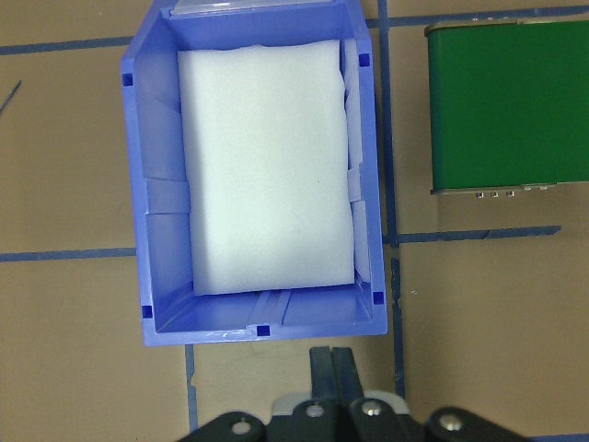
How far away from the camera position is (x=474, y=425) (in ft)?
0.338

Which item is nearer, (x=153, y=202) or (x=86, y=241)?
(x=153, y=202)

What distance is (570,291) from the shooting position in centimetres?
47.0

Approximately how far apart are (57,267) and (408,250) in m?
0.405

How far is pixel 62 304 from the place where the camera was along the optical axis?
0.498 m

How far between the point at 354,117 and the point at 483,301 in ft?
0.854

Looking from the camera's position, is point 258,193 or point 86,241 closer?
point 258,193

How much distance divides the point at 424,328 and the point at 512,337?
9.7 cm

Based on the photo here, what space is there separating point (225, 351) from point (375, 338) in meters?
0.173

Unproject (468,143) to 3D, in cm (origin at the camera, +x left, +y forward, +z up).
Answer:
(-16.1, 40.1, 7.4)

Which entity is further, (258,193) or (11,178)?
(11,178)

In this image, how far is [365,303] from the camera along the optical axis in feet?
1.239

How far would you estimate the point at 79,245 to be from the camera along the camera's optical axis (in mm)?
494

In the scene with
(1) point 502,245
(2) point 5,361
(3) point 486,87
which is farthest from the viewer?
(2) point 5,361

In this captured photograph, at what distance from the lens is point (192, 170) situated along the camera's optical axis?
45.0cm

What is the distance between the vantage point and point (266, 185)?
1.472 ft

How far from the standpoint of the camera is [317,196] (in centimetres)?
44.7

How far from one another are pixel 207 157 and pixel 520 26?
0.327 meters

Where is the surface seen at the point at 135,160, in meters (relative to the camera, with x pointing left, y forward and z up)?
(0.133, 0.349, 0.050)

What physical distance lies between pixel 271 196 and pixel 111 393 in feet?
0.996

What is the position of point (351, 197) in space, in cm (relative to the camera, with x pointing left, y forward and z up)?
(-5.3, 42.8, 2.4)

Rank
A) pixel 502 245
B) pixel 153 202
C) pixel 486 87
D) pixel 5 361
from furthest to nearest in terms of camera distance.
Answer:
pixel 5 361, pixel 502 245, pixel 486 87, pixel 153 202

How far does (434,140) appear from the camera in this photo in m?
0.408
